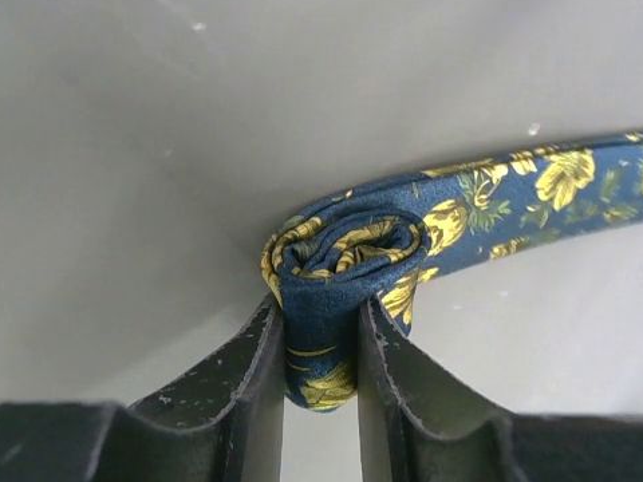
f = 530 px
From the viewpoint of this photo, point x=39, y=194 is 0.11 meters away.
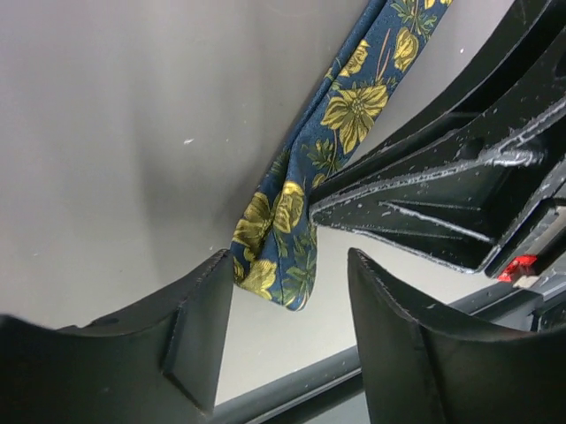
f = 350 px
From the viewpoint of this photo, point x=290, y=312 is 0.20 meters away.
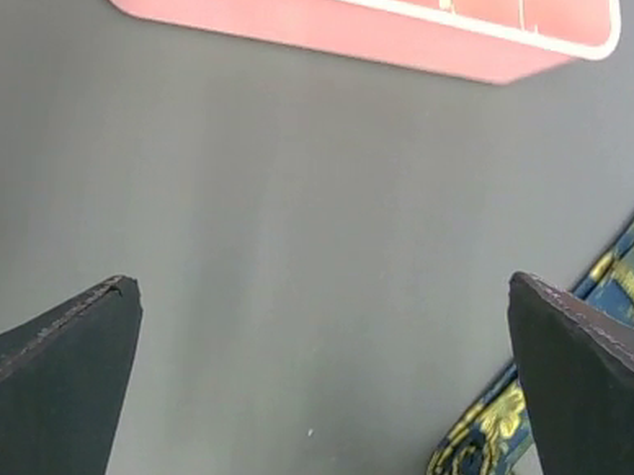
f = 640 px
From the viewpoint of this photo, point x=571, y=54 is 0.37 meters away.
